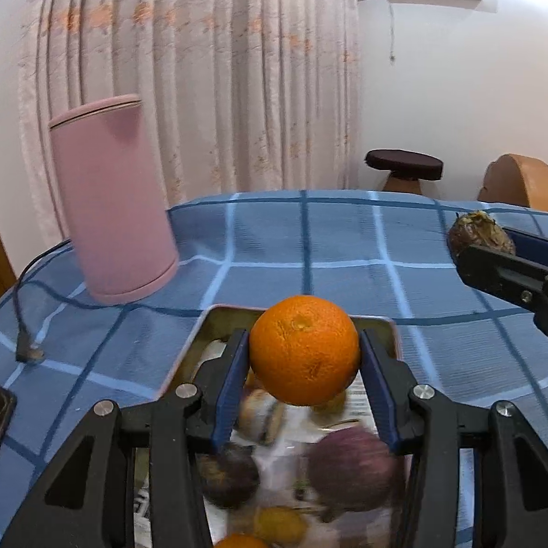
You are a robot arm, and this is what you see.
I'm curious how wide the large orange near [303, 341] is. 4.3 centimeters
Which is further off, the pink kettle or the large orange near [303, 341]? the pink kettle
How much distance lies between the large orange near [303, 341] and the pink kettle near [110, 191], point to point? 26.3 centimeters
